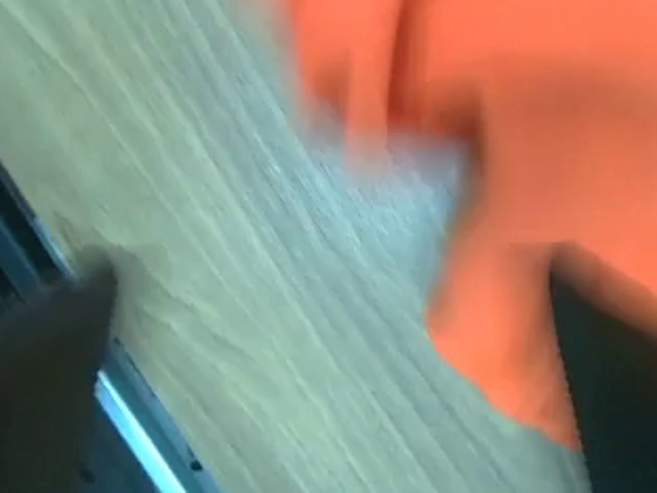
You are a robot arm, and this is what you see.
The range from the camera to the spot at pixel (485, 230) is 247 millimetres.
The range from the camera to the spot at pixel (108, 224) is 278 millimetres.
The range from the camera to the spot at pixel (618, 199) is 235 millimetres.
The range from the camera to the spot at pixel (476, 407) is 283 millimetres.
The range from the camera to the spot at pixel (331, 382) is 291 millimetres.
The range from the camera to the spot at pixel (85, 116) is 260 millimetres.
